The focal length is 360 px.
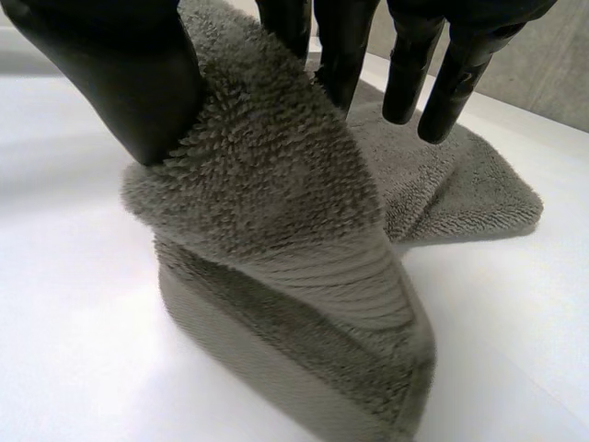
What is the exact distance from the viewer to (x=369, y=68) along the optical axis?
735 mm

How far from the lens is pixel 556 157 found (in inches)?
18.35

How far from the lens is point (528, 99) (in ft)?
2.022

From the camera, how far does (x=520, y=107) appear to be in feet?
2.062

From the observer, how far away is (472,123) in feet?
1.772

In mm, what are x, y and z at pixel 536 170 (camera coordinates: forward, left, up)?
(429, -292, 56)

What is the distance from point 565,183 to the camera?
0.409m

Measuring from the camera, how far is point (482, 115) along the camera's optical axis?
578 mm

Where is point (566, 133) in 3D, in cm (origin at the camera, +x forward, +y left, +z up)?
(54.8, -42.0, 12.8)

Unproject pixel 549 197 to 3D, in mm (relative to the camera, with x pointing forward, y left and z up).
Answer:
(379, -273, 22)

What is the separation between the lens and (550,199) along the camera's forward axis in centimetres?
37.6

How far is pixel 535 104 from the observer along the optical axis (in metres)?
0.611
